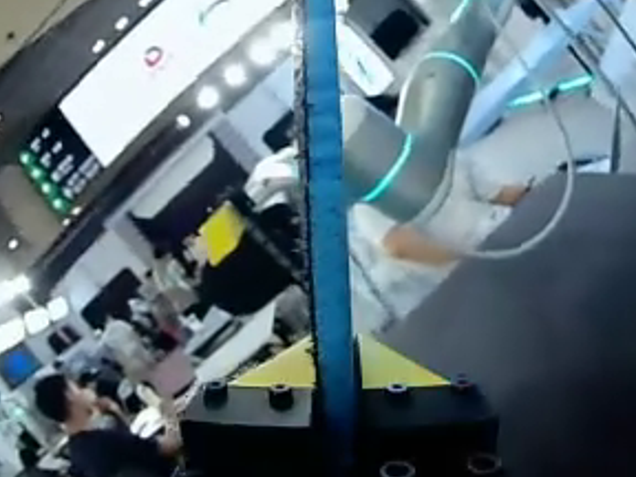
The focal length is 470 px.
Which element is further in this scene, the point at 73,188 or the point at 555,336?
the point at 73,188

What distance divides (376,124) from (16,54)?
684.5 cm

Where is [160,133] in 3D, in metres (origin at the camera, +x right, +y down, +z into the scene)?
(-2.558, -1.617, 7.090)

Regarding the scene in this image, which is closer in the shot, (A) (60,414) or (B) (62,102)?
(A) (60,414)

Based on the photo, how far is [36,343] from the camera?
21.631 feet

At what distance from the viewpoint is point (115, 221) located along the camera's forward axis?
7436 mm

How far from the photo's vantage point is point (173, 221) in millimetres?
7597

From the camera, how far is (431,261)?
136.7 cm

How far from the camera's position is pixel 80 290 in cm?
743.4

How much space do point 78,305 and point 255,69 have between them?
5.072 m

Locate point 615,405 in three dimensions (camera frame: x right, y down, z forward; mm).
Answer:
(319, 199, 418)

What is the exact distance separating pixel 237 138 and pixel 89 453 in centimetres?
620.6

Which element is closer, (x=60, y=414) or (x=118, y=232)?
(x=60, y=414)

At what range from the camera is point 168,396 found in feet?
7.686

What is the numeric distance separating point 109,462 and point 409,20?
19.152 feet

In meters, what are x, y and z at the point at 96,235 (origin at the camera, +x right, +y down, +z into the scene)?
(-3.783, 0.060, 7.378)

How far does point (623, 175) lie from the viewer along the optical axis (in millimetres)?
737

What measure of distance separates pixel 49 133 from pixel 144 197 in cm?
198.3

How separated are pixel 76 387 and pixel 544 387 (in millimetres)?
1872

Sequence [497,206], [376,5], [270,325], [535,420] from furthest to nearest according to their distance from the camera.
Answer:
[376,5]
[270,325]
[497,206]
[535,420]

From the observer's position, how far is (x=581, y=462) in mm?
397

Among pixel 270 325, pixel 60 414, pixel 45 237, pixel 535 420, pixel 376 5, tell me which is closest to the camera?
pixel 535 420

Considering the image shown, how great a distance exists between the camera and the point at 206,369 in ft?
7.897
